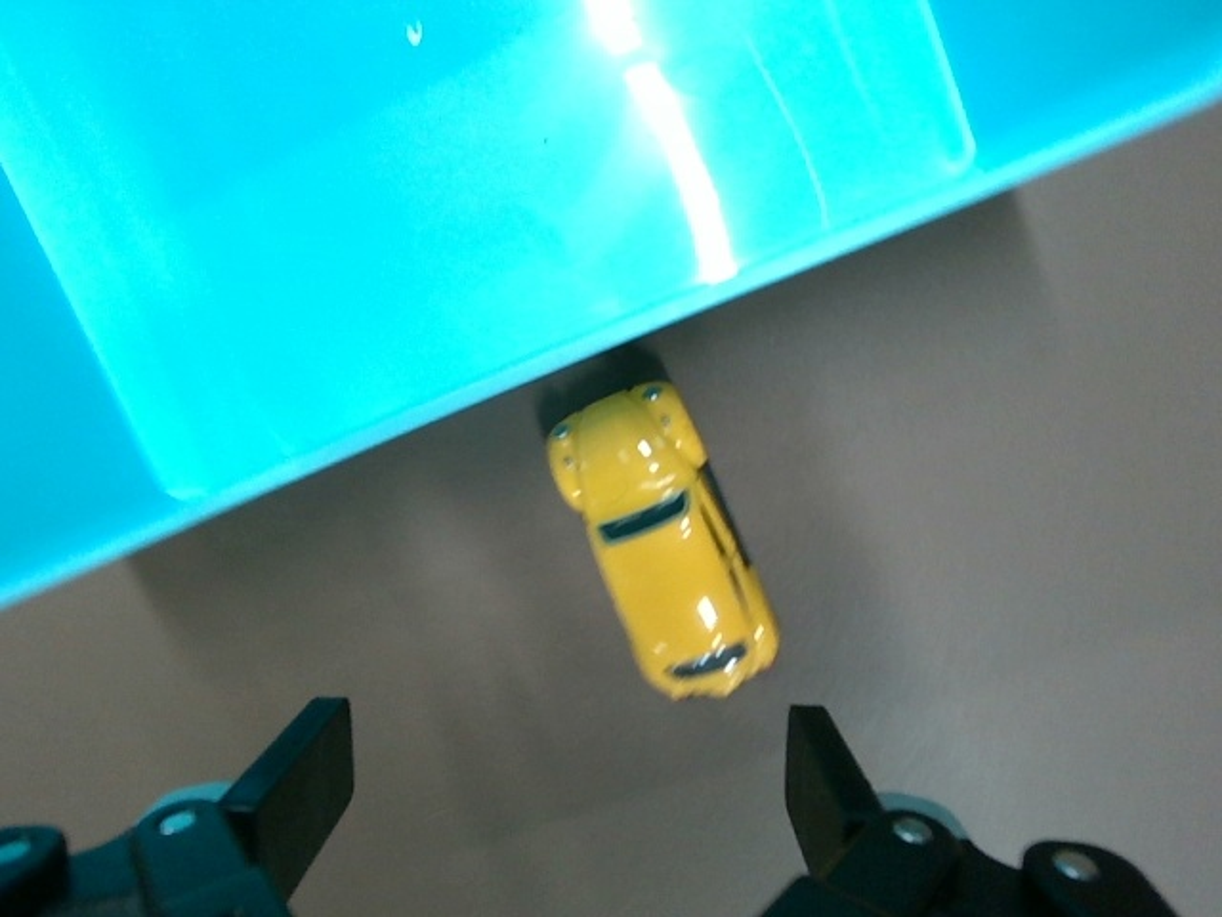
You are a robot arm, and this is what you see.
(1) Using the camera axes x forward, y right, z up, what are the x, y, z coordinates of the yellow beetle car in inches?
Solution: (9.1, 0.1, 0.1)
